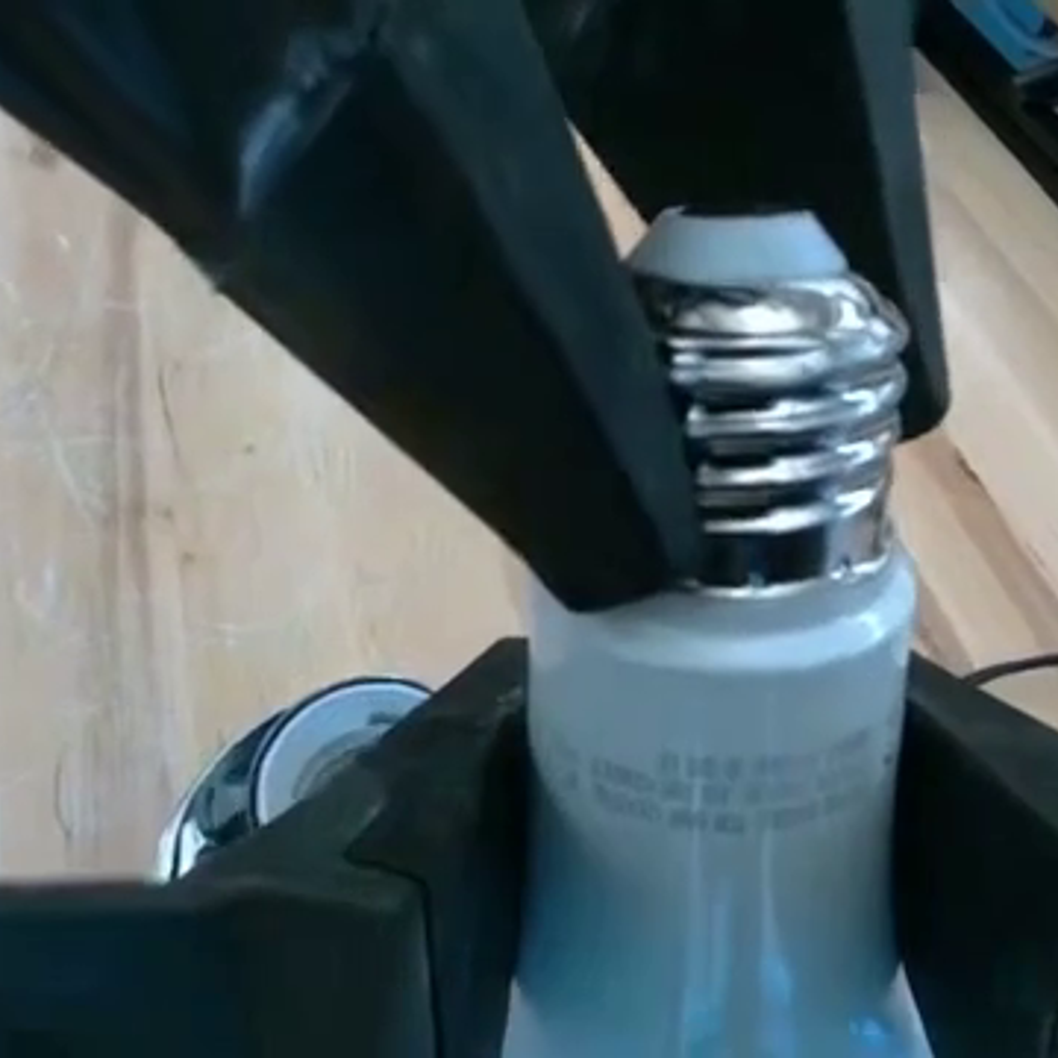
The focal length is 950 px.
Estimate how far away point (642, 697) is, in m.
0.071
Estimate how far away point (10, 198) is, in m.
0.321
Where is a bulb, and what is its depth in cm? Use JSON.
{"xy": [715, 692], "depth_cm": 6.9}
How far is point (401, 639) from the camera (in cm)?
25.5
